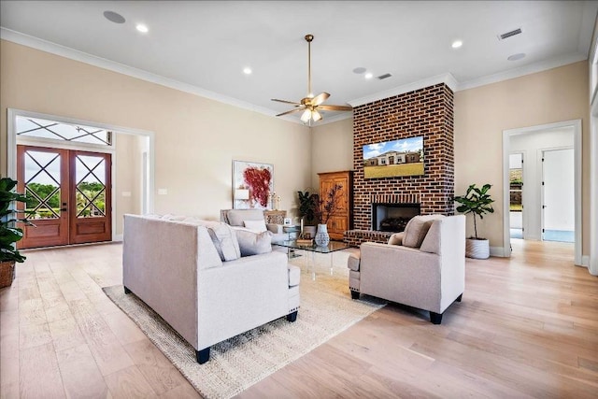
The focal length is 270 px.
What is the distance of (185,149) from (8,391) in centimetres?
441

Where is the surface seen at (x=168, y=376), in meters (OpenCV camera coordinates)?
(-0.82, 1.11, 1.70)

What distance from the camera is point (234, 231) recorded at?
7.29 feet

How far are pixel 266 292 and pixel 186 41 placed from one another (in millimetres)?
3657

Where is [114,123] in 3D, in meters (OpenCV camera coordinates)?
(-3.09, -1.27, 4.52)

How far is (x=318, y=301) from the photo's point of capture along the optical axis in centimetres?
289

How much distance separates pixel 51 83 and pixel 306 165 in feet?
18.2

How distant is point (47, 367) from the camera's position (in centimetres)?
179

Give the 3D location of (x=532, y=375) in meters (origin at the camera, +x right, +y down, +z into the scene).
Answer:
(1.46, 1.10, 1.69)

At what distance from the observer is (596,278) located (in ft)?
11.8

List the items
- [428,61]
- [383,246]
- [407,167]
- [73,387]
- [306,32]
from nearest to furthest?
1. [73,387]
2. [383,246]
3. [306,32]
4. [428,61]
5. [407,167]

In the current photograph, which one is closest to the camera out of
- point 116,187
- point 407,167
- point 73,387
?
point 73,387

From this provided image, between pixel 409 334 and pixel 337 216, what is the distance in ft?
15.1

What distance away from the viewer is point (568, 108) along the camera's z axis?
4.35m

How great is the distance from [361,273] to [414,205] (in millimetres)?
3404

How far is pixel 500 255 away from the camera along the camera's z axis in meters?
4.98

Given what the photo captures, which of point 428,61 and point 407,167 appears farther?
point 407,167

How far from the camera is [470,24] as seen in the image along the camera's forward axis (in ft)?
11.3

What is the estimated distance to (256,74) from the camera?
490 centimetres

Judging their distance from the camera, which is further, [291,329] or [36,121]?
[36,121]

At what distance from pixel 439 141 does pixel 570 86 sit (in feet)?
6.54

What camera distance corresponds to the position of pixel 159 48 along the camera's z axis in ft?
13.1

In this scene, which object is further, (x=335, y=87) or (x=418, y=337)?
(x=335, y=87)
